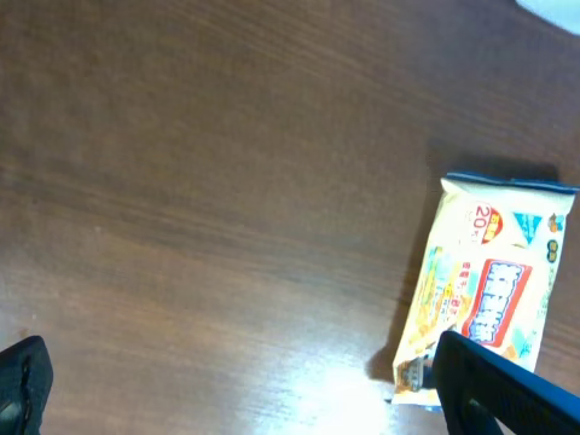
1. The packet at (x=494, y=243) — how far ahead of the fingertips along the approach axis, in inches?
8.5
2. how much to nudge the hand left or right for the packet
(Unit: inches) Positive means right.
+8.3
